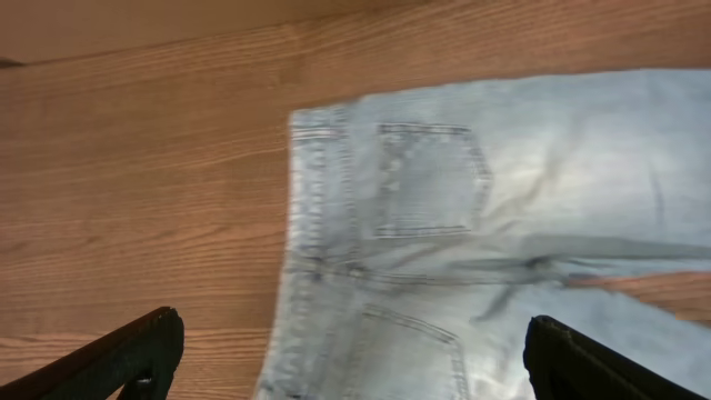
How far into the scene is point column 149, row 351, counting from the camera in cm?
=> 8.1 cm, roughly.
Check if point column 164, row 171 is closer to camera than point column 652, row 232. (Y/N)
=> N.
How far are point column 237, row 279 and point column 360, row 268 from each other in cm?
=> It's about 15.0 cm.
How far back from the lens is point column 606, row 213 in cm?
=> It's roughly 38.5 cm from the lens.
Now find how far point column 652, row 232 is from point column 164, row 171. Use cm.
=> It's about 57.1 cm.
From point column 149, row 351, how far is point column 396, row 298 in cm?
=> It's about 34.6 cm.
